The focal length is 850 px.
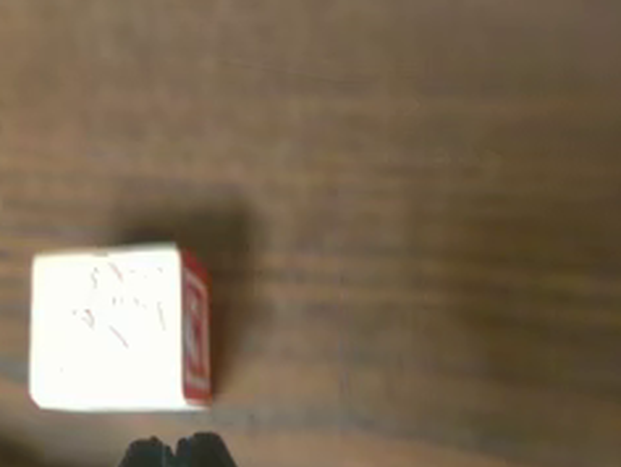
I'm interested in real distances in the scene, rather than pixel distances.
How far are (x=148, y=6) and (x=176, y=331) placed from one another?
94mm

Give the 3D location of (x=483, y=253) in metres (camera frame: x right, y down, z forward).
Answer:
(0.036, 0.004, 0.190)

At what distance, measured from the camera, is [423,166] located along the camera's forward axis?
0.196m

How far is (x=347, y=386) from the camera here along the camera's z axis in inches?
7.30

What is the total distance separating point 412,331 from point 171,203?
6.1 centimetres

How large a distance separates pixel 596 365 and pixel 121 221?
4.17 inches

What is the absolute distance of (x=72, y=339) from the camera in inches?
6.38

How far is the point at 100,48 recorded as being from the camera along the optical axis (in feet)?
0.691

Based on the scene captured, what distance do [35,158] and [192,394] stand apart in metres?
0.078

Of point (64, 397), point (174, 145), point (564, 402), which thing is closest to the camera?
point (64, 397)

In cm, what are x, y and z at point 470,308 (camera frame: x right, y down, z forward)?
(3.2, 1.5, 18.7)

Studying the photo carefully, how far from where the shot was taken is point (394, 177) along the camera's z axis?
19.6 cm

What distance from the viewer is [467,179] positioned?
19.4cm

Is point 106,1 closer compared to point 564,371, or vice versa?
point 564,371

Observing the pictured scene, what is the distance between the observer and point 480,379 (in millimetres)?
184

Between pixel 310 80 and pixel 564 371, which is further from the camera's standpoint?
pixel 310 80

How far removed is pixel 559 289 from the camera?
0.187 m

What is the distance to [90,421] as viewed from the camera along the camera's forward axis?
0.188 metres

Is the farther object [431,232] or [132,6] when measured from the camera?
[132,6]

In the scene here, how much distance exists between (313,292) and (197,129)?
0.048m

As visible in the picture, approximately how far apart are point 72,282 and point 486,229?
0.291 ft

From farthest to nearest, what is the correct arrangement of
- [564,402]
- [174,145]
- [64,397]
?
[174,145]
[564,402]
[64,397]

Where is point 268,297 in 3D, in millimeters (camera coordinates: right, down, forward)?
(-10, 14, 191)
